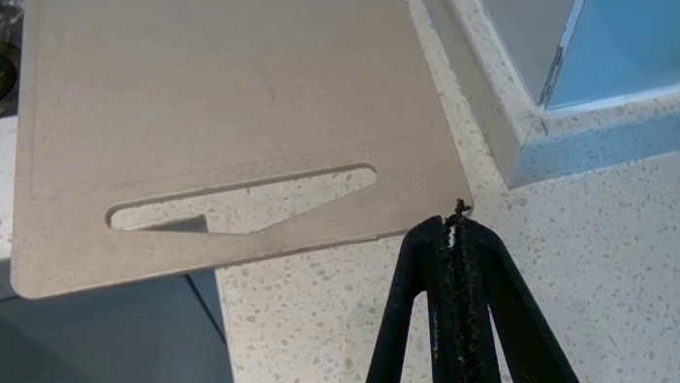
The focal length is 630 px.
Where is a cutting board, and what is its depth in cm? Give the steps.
Location: (227, 76)
Edge pixels: (20, 103), (439, 103)
Apparent size = 439 - 20 = 419 px
Actual size ~ 25.6 cm
Distance = focal length * actual size / apparent size = 630 * 25.6 / 419 = 38.5 cm
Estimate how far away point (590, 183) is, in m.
0.37
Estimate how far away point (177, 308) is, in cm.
46.3
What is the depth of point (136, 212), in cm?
35.2
